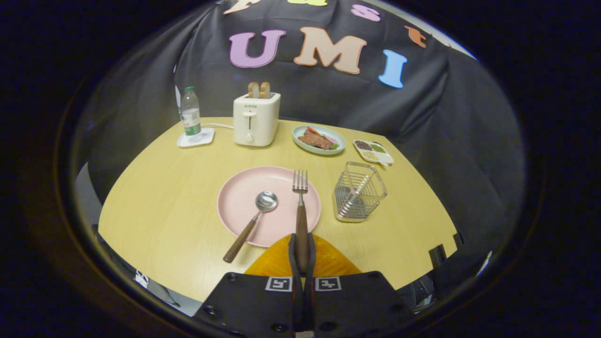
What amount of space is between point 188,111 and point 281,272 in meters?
0.545

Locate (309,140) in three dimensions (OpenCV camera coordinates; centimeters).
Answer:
(2.4, -13.9, 51.4)

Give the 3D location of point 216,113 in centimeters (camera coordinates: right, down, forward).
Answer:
(-50.0, -41.3, 72.3)

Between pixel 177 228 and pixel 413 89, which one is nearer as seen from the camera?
pixel 177 228

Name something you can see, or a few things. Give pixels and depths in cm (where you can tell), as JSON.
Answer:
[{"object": "water bottle", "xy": [190, 112]}, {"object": "fork", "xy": [300, 206]}, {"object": "spoon", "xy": [256, 218], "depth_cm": 25.9}, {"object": "white toaster", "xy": [256, 118], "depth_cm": 39.3}, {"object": "pink plate", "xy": [244, 192], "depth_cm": 32.4}, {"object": "wire cutlery holder", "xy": [359, 191]}]

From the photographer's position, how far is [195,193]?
29.8cm

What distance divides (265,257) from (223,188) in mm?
239

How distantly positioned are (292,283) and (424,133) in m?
1.170

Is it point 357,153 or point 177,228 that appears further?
point 357,153

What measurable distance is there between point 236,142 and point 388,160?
567 millimetres

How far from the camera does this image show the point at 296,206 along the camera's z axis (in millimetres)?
321

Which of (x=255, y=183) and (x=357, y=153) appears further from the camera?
(x=357, y=153)

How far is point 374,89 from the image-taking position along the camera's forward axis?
0.658m

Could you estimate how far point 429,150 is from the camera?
29.78 inches

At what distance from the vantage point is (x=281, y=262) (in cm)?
9.2

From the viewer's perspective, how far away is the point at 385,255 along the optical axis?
0.821 feet

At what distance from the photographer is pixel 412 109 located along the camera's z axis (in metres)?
0.703

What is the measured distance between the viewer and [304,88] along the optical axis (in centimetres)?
67.2
